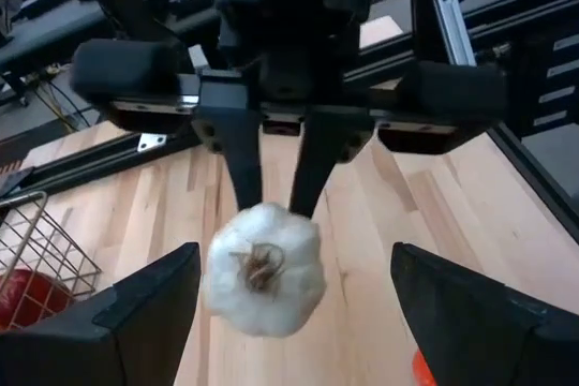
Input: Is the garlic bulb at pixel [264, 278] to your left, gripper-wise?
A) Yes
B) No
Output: A
